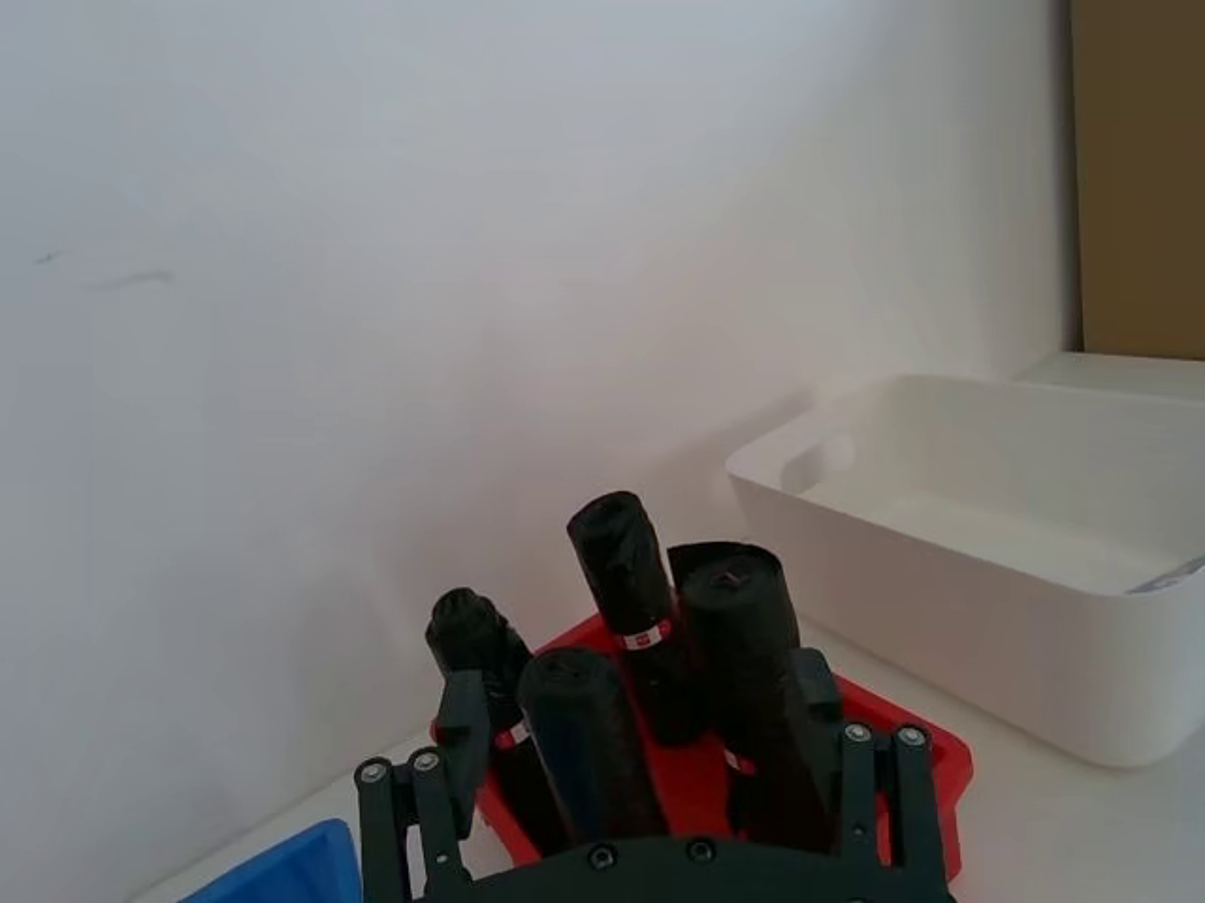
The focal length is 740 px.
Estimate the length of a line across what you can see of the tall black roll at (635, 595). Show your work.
Physical size: about 15.6 cm
Edges: (598, 499), (692, 738)
Size in the image = sqrt((692 - 598)^2 + (738 - 499)^2) = 257 px
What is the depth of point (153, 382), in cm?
42.2
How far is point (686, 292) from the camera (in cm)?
58.6
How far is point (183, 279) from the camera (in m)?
0.42
